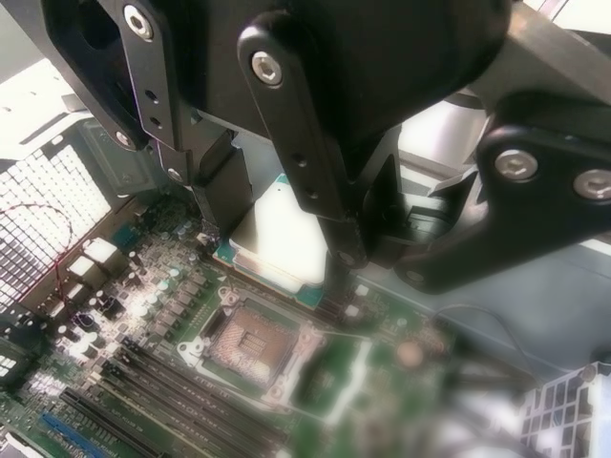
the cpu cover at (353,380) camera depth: 286mm
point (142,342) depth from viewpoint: 299mm
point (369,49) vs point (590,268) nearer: point (369,49)
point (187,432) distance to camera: 261mm
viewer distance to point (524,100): 60mm
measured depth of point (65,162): 270mm
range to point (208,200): 134mm
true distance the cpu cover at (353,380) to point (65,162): 266mm
